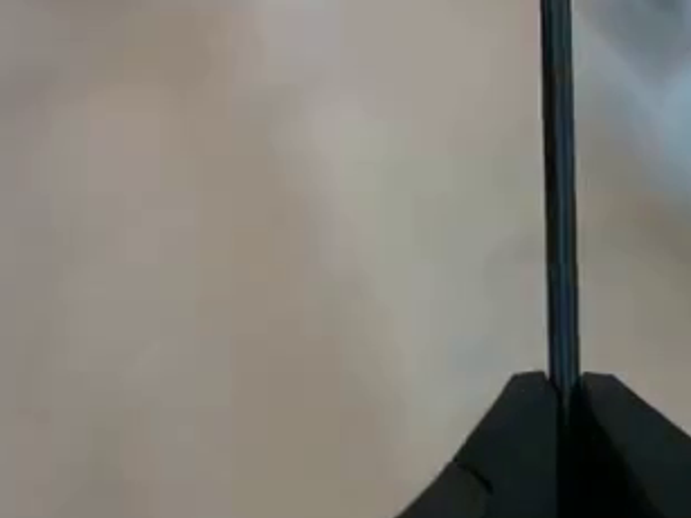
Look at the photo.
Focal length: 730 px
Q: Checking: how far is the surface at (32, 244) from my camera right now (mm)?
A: Depth: 271 millimetres.
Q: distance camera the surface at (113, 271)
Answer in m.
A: About 0.257 metres.
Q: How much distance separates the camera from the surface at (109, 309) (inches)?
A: The camera is 9.7 inches from the surface at (109, 309).
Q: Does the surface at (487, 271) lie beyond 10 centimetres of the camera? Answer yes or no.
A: yes
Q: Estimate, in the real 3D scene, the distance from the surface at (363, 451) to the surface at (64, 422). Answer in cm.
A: approx 8.8 centimetres
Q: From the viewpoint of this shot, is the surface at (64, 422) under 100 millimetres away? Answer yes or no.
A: no
